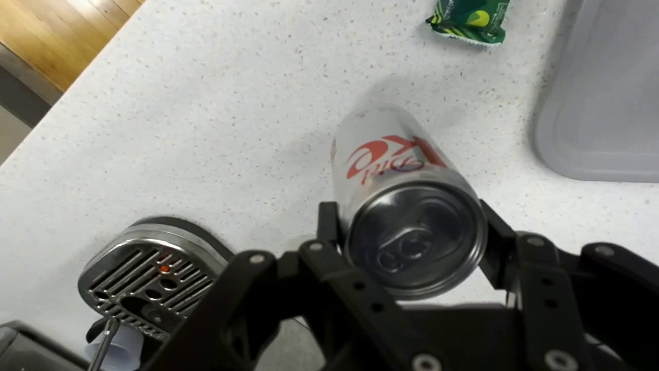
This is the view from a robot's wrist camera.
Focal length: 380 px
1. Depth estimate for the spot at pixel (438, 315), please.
Estimated at 9.2 cm.
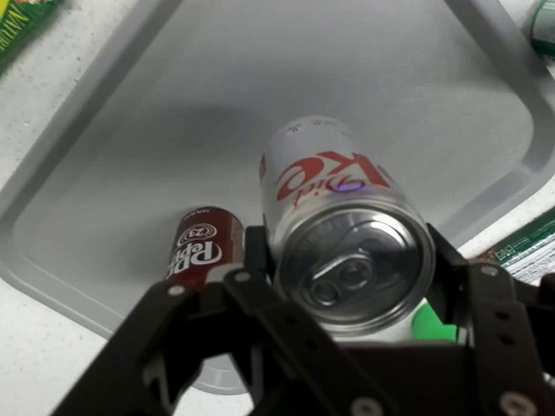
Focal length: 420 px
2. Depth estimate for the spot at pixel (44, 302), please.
Estimated at 36.9 cm.
